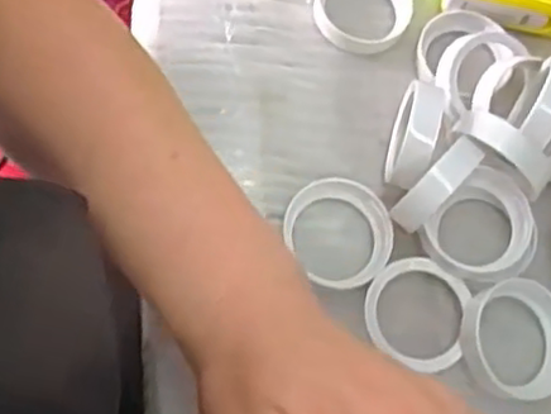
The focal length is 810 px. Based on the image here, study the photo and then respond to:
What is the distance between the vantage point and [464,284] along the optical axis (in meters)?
0.383

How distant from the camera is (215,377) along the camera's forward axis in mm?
277

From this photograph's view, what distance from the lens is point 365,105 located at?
1.393ft

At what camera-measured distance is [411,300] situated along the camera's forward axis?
1.284 feet

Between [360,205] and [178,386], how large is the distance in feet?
0.390

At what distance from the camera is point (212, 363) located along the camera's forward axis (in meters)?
0.280

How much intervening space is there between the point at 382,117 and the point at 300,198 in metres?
0.067

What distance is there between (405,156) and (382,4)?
0.370 feet

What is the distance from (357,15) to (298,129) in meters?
0.080

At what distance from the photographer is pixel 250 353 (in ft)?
0.880

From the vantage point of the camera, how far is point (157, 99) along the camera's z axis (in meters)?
0.339

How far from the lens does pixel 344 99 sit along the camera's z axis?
42.4 cm

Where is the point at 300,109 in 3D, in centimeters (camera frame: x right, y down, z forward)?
(1.3, -5.1, 41.9)

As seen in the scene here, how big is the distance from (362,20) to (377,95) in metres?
0.047

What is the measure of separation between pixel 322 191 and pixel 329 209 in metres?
0.012

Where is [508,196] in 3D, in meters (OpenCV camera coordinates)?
(0.114, -0.005, 0.386)

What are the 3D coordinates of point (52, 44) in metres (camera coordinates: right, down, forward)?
(-0.088, -0.065, 0.324)

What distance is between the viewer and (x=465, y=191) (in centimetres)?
40.7
